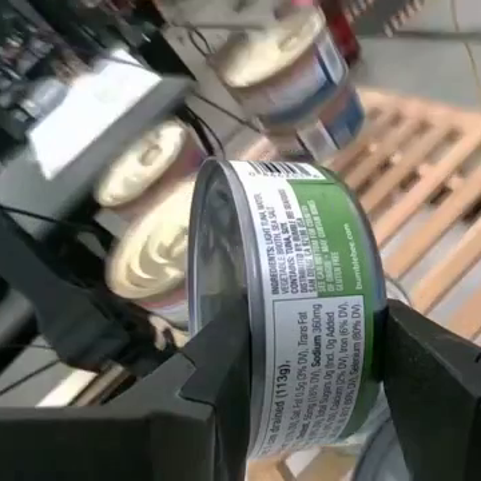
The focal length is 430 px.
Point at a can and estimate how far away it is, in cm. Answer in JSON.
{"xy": [283, 246], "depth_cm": 9.6}
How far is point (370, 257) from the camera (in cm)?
10.1
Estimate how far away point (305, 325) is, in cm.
9.3
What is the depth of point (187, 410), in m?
0.06
